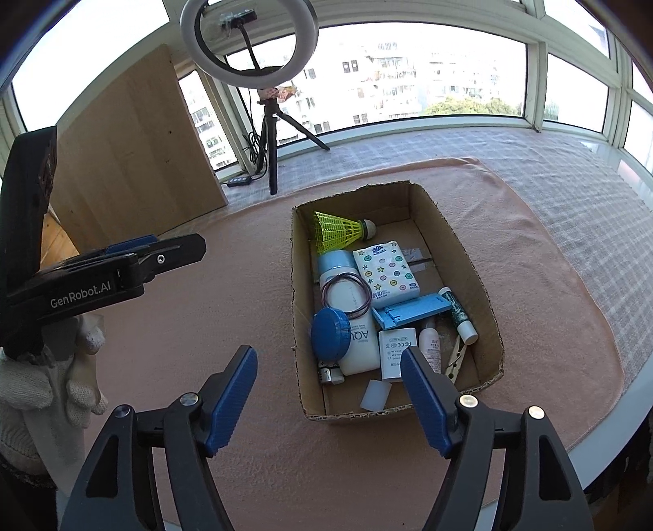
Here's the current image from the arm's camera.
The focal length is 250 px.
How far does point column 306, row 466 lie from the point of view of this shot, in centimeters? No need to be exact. 18 cm
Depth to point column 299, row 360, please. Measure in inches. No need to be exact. 7 in
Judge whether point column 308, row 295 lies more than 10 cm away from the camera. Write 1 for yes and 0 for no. 1
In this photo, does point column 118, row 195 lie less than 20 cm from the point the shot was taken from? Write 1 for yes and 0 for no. 0
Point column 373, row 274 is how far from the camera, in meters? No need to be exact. 0.24 m
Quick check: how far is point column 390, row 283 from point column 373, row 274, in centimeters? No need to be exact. 2 cm
